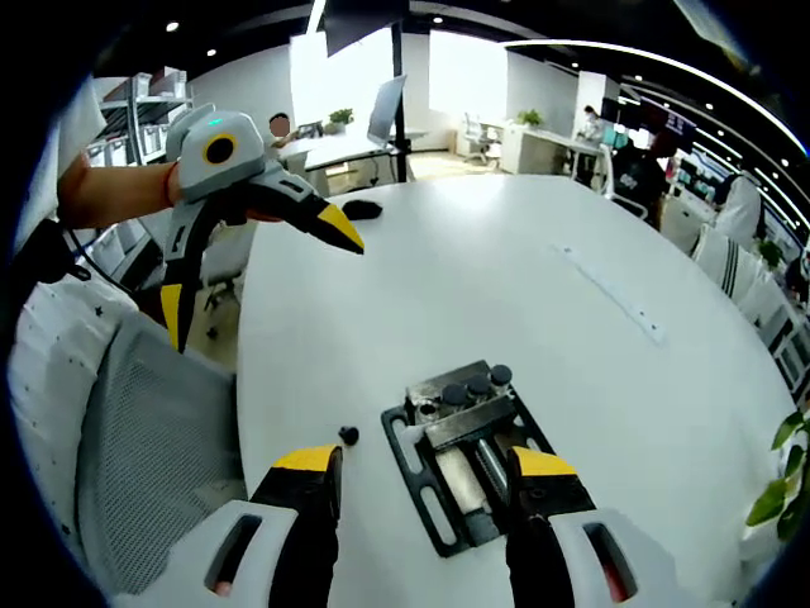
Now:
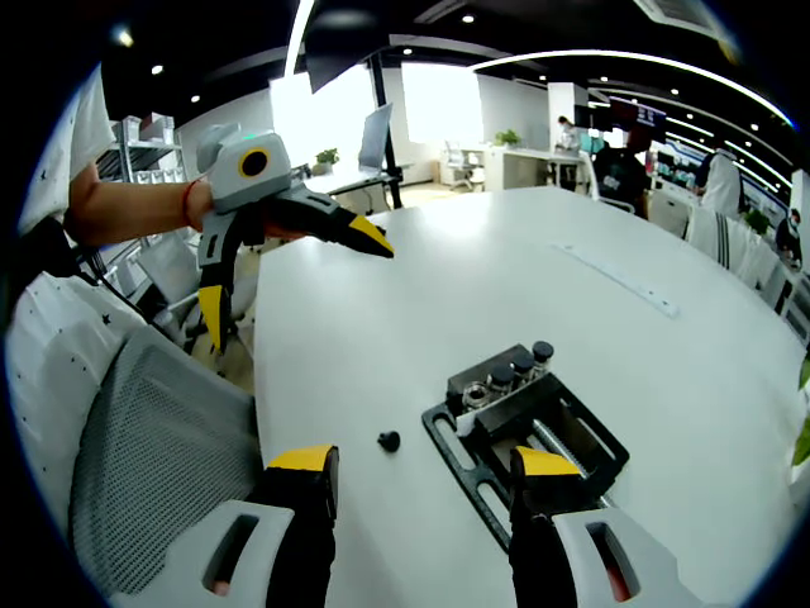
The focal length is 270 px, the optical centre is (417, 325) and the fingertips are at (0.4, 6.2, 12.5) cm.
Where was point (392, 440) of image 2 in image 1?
[351, 435]
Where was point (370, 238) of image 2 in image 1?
[339, 232]
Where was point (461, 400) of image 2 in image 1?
[414, 412]
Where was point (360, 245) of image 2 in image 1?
[330, 237]
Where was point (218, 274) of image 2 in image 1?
[180, 270]
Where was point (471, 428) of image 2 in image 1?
[418, 439]
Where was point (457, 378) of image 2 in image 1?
[414, 387]
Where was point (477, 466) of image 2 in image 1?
[424, 471]
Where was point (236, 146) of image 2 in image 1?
[202, 132]
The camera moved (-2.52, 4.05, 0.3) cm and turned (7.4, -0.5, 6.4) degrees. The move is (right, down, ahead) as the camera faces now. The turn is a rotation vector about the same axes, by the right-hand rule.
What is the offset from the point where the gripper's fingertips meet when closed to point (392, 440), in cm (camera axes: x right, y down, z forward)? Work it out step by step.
Same point in image 1: (351, 435)
Lens distortion: too large to triangulate
Estimated depth: about 21.3 cm
Right of the camera: about -2.2 cm
Down from the camera: about 9.7 cm
Offset = (right, down, depth) - fingertips = (-2.2, 9.7, 21.3) - (0.4, 6.2, 12.5) = (-2.6, 3.5, 8.8) cm
Between the fingers? no
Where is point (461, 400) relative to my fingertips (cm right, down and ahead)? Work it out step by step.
Same point in image 1: (414, 412)
Lens distortion: small
Corrected for the turn = (414, 412) rotated by (-7.4, 0.5, -6.4) degrees = (429, 452)
Shift in y = 452 - 400 = 52 px
Pixels from centre = 452 - 325 = 127 px
Depth = (focal length * move down - pixels from centre * move ahead) / shift = (270 * 4.05 - 127 * 0.3) / 52 = (1093.5 - 38.1) / 52 = 1055.4 / 52 = 20.3 cm
Right of the camera: about 3.4 cm
Down from the camera: about 5.9 cm
Offset = (right, down, depth) - fingertips = (3.4, 5.9, 20.3) - (0.4, 6.2, 12.5) = (3.0, -0.3, 7.8) cm
Between the fingers? no
